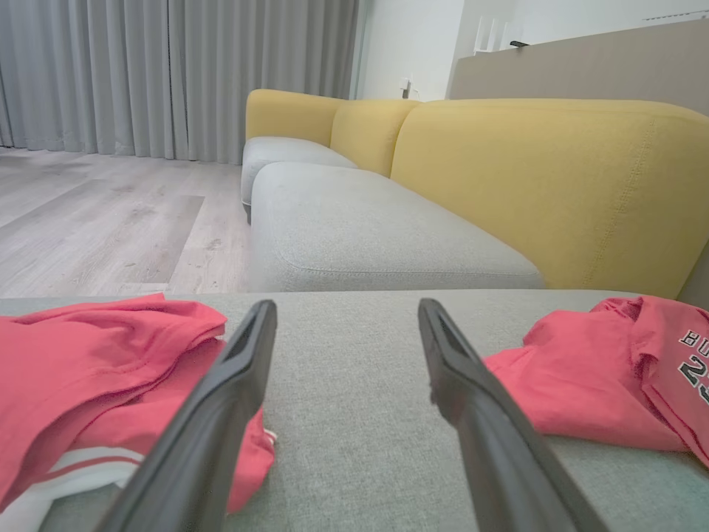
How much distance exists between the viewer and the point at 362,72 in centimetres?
310.5

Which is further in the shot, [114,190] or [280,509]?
[114,190]

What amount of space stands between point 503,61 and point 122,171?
98.49 inches

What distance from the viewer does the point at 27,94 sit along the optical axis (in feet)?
9.126

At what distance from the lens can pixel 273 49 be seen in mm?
3189

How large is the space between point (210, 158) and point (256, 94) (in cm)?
100.6

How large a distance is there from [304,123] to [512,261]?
229.3cm

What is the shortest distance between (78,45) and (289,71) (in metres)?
1.686

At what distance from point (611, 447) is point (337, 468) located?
190 mm

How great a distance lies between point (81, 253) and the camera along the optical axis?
4.105ft

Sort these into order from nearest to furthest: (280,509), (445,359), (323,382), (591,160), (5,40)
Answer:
(445,359)
(280,509)
(323,382)
(591,160)
(5,40)

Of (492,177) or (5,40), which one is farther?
(5,40)

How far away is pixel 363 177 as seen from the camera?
132.5 cm

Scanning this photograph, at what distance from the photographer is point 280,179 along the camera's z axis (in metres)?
1.146

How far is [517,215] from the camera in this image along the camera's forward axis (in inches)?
34.63

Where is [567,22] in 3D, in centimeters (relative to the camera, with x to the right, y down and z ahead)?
(86.0, -98.4, 147.1)

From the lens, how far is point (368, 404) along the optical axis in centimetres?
24.6

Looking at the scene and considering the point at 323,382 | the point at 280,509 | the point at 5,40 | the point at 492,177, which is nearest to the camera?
the point at 280,509

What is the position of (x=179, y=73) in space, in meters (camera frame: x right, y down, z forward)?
(-1.485, -1.641, 3.051)

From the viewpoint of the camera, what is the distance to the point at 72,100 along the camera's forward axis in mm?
2899

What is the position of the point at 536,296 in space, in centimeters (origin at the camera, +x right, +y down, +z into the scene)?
(24.8, 4.2, 49.4)

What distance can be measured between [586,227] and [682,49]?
21.66 inches

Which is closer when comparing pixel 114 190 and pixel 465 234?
pixel 465 234
